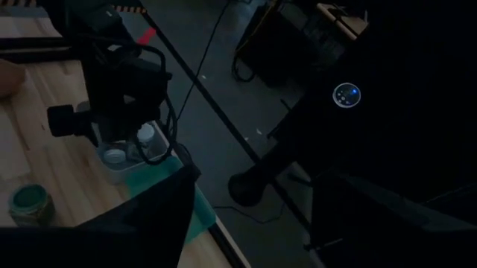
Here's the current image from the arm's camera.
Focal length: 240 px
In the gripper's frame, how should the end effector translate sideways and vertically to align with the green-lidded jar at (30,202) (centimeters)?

left 34 and down 17

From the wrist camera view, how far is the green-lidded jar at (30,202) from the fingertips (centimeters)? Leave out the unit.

44

